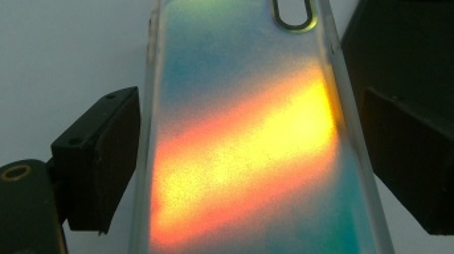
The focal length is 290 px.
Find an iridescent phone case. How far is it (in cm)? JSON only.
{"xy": [256, 187], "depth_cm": 7.8}
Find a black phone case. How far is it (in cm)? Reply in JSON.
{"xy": [414, 39], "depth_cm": 16.2}
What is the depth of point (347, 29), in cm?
16.5
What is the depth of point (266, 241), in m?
0.07
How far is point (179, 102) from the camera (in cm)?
8.9
